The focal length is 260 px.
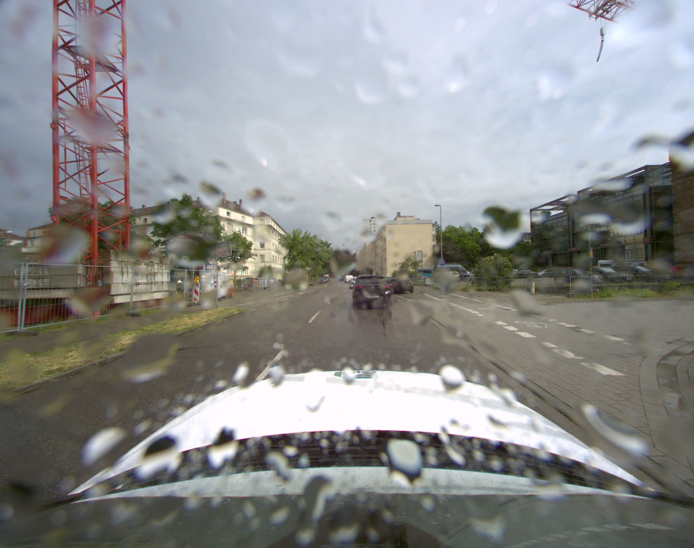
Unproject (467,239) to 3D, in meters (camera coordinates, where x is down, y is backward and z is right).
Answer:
(-8.71, -70.14, 31.13)

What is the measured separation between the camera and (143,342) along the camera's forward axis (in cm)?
635

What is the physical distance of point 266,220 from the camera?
203 ft

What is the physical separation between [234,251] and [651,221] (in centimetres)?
6129

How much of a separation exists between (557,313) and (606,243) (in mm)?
54987

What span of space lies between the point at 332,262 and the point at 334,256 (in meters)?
2.31

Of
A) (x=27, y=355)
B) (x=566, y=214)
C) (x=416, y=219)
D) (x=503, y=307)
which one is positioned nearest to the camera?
(x=27, y=355)

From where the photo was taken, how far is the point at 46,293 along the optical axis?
1120 centimetres

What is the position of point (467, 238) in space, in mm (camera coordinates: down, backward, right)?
(-9703, -74455, 33032)

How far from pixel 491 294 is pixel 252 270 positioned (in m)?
54.3

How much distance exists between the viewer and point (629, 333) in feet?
19.4

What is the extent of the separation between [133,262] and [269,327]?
1028 cm

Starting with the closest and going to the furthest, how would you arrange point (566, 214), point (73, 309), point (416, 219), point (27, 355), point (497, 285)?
point (27, 355) < point (73, 309) < point (497, 285) < point (566, 214) < point (416, 219)

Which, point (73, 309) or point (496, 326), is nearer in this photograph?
point (496, 326)

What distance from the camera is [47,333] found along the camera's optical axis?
24.3ft

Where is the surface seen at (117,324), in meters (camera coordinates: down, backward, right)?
(1.73, -8.77, -7.93)

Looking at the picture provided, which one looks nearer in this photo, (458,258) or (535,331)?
(535,331)

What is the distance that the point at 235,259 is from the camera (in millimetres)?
34707

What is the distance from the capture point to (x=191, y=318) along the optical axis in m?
9.37

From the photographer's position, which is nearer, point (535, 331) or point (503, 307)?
point (535, 331)

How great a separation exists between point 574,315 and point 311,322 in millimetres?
8291

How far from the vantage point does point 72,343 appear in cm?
602

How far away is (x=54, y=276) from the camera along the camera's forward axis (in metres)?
11.1
